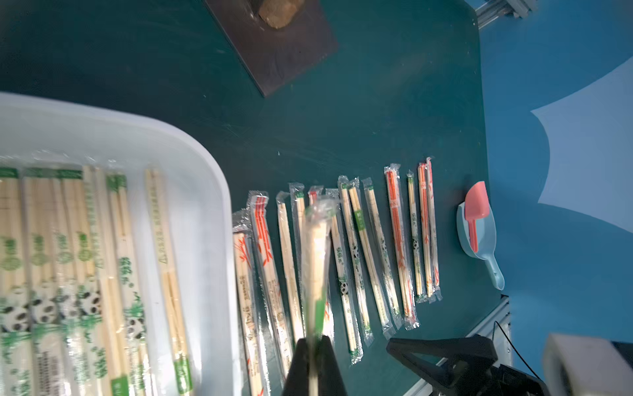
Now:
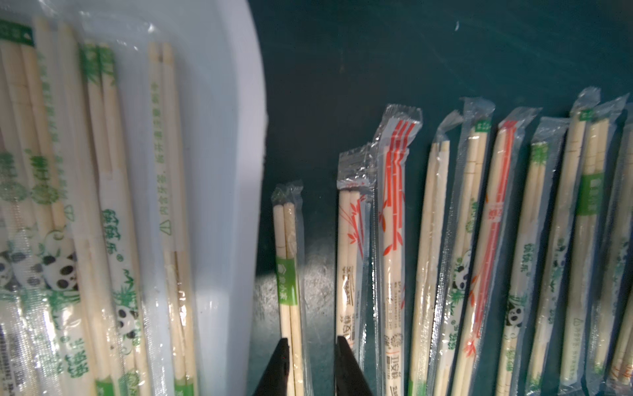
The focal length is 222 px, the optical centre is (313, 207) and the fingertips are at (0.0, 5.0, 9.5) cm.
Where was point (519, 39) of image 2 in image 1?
[307, 157]
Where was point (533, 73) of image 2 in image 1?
[317, 170]
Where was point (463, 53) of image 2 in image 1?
[283, 164]
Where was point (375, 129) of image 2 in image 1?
[246, 201]
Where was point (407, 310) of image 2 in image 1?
[284, 296]
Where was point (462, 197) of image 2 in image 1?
[299, 228]
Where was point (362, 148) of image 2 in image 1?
[240, 211]
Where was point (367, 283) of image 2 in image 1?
[256, 283]
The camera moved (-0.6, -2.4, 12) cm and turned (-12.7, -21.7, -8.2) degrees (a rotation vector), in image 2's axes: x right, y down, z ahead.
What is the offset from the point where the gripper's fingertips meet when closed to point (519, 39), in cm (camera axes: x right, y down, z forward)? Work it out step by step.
Match in image 1: (307, 157)
Lens distortion: small
Without the rotation = (307, 157) rotated by (12.7, 21.7, 8.2) degrees = (410, 101)
Shift in x = 410 - 519 = -109 px
Pixels from centre = 410 - 313 = 97 px
Depth = (focal length · move right - pixels from centre · move ahead) / shift = (222 · (-0.6) - 97 · 12) / (-109) = (-133.2 - 1164) / (-109) = -1297.2 / (-109) = 11.9 cm
Right of the camera ≈ 11.1 cm
Down from the camera ≈ -8.5 cm
Offset = (right, down, depth) - fingertips = (11.1, -8.5, 11.9) - (0.0, 5.0, 9.5) = (11.1, -13.5, 2.4) cm
Would closing now pinch that exact spot? no
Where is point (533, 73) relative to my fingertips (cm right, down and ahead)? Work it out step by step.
Match in image 1: (317, 170)
Lens distortion: small
Without the rotation = (317, 170) rotated by (12.7, 21.7, 8.2) degrees = (420, 118)
Shift in x = 420 - 533 = -113 px
Pixels from centre = 420 - 313 = 107 px
Depth = (focal length · move right - pixels from centre · move ahead) / shift = (222 · (-0.6) - 107 · 12) / (-113) = (-133.2 - 1284) / (-113) = -1417.2 / (-113) = 12.5 cm
Right of the camera ≈ 12.5 cm
Down from the camera ≈ -7.1 cm
Offset = (right, down, depth) - fingertips = (12.5, -7.1, 12.5) - (0.0, 5.0, 9.5) = (12.5, -12.1, 3.0) cm
Would closing now pinch that exact spot? no
